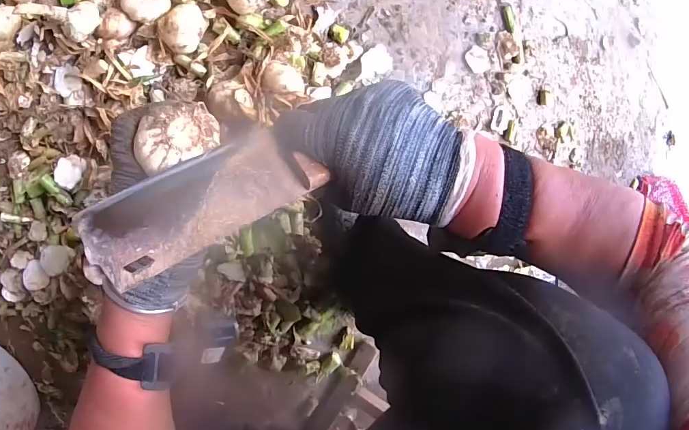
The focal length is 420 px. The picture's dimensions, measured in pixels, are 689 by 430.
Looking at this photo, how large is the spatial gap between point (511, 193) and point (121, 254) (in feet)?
0.781

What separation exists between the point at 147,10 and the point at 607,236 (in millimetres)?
450

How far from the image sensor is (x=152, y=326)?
249 mm

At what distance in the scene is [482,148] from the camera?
0.270 m

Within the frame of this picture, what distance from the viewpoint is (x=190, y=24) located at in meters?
0.374

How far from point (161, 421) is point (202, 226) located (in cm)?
15.8

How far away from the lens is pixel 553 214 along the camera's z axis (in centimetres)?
25.8

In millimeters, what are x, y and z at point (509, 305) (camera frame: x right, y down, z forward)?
(95, 48, 220)

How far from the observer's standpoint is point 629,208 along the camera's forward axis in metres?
0.250

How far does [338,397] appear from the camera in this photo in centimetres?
62.5

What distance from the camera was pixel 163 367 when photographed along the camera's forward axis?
0.258 m

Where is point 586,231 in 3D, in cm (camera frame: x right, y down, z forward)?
(17.0, 0.7, 25.7)

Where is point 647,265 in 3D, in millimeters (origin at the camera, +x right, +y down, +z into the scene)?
(220, 29, 239)

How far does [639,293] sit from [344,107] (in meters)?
0.243

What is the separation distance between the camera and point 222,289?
1.517 ft

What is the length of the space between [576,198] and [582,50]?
0.487 meters

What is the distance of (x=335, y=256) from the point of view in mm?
525

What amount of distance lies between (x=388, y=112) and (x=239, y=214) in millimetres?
111
